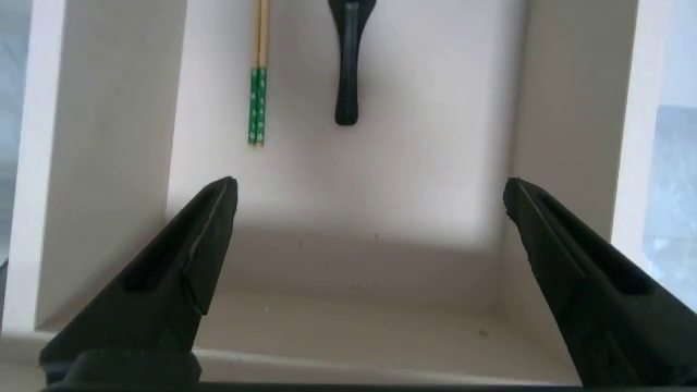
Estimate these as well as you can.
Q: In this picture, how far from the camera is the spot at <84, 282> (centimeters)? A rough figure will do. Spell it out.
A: Twenty-four centimetres.
